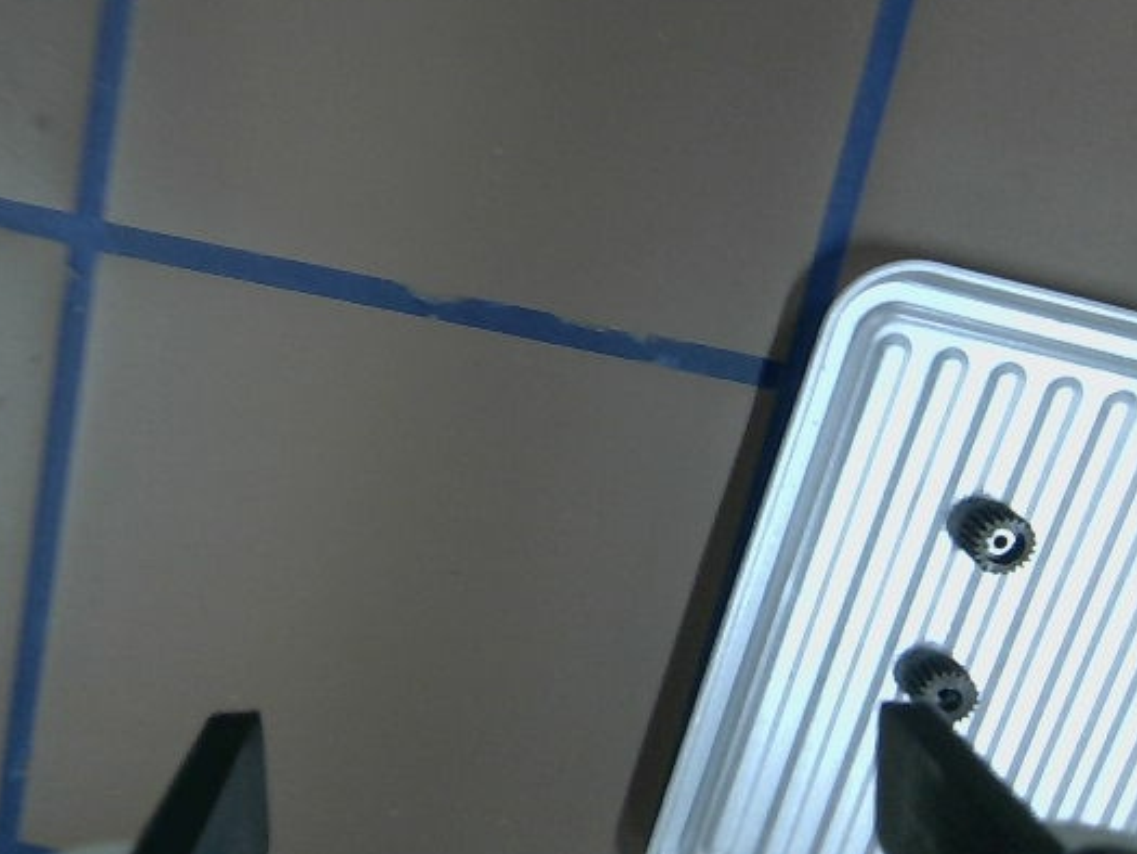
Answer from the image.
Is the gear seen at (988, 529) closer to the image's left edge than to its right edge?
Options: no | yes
no
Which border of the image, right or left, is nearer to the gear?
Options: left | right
right
